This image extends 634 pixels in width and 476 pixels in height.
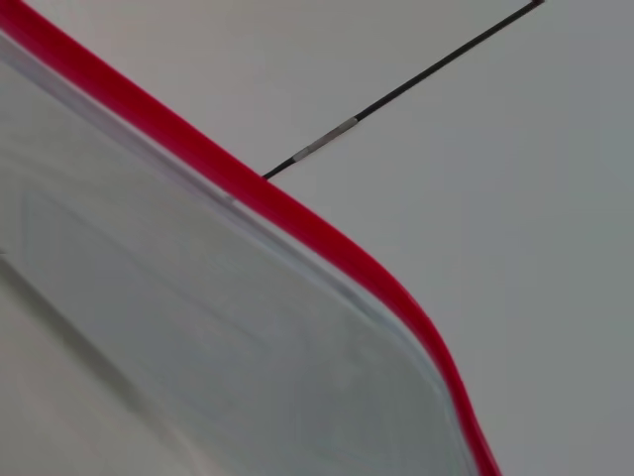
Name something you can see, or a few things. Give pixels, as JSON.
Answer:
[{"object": "pouch", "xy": [198, 337]}]

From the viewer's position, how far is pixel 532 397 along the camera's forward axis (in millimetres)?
390

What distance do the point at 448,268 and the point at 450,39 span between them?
0.443 feet

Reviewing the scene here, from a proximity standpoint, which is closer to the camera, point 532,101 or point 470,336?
point 532,101

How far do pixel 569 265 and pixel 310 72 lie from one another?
0.618 feet

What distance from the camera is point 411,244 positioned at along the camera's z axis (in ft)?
1.222

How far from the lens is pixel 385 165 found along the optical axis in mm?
357

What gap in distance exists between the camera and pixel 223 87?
1.193 ft

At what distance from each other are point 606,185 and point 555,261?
0.052 meters

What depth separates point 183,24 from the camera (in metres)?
0.356

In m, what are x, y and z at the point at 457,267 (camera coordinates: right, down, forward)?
(0.083, 0.017, 0.371)

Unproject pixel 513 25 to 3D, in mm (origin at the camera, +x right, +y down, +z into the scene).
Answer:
(99, -111, 315)

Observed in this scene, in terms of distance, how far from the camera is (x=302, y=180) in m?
0.373

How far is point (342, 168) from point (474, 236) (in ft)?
0.293

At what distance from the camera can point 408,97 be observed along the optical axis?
0.339m

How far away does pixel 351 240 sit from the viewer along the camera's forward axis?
14.98 inches
